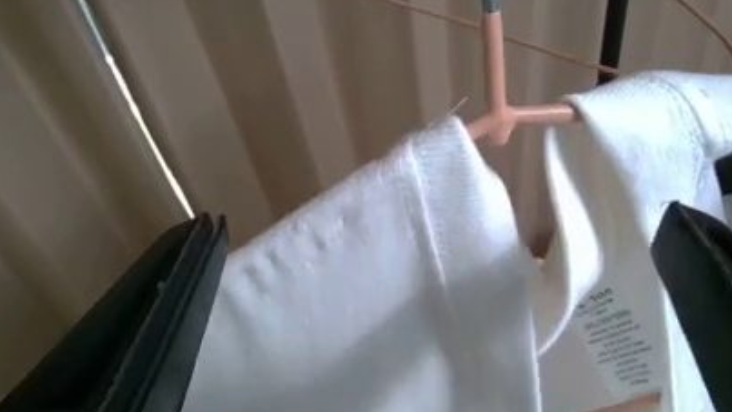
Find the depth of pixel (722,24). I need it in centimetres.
approx. 112.9 cm

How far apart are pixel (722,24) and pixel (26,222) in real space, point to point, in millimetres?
approx. 1239 mm

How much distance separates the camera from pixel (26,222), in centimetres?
approx. 78.2 cm

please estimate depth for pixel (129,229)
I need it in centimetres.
approx. 87.9 cm

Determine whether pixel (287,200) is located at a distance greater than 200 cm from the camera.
no

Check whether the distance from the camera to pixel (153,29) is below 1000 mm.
yes

